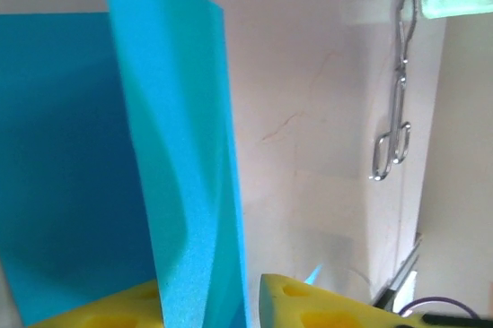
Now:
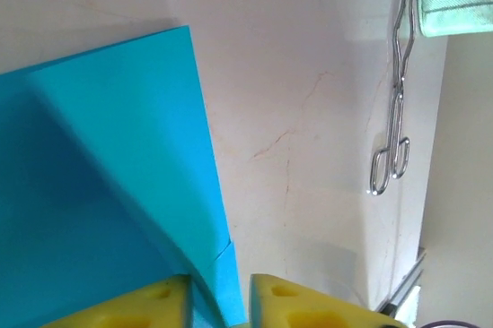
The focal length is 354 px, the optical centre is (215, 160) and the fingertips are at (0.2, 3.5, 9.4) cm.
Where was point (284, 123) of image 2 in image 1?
[292, 105]
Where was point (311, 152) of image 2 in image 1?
[317, 136]
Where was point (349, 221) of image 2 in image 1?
[353, 209]
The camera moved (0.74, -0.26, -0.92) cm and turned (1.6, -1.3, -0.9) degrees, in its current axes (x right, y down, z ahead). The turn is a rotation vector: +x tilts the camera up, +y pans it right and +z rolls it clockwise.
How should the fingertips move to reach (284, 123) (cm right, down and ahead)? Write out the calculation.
Same point in image 1: (292, 105)
Lens distortion: small
With the camera's turn undone = (292, 105) rotated by (-1.6, 1.3, 0.9) degrees = (301, 116)
Shift in x = 301 - 284 = 17 px
Pixels from centre = 301 - 215 = 86 px
Depth = (focal length * move right - pixels from centre * move ahead) / shift = (354 * 0.74 - 86 * (-0.92)) / 17 = (261.96 - (-79.12)) / 17 = 341.08 / 17 = 20.1 cm
Right of the camera = (x - centre x) * depth / focal length = (284 - 215) * 20.1 / 354 = 3.9 cm
Down from the camera = (y - centre y) * depth / focal length = (123 - 160) * 20.1 / 354 = -2.1 cm
From the fingertips = (right, down, depth) - fingertips = (3.9, -2.1, 20.1) - (0.2, 3.5, 9.4) = (3.7, -5.6, 10.7) cm
Between the fingers? no
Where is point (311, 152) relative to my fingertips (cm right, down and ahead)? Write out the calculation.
Same point in image 1: (317, 136)
Lens distortion: small
With the camera's turn undone = (317, 136) rotated by (-1.6, 1.3, 0.9) degrees = (326, 147)
Shift in x = 326 - 311 = 15 px
Pixels from centre = 326 - 215 = 111 px
Depth = (focal length * move right - pixels from centre * move ahead) / shift = (354 * 0.74 - 111 * (-0.92)) / 15 = (261.96 - (-102.12)) / 15 = 364.08 / 15 = 24.3 cm
Right of the camera = (x - centre x) * depth / focal length = (311 - 215) * 24.3 / 354 = 6.6 cm
Down from the camera = (y - centre y) * depth / focal length = (152 - 160) * 24.3 / 354 = -0.5 cm
From the fingertips = (right, down, depth) - fingertips = (6.6, -0.5, 24.3) - (0.2, 3.5, 9.4) = (6.4, -4.0, 14.9) cm
Between the fingers? no
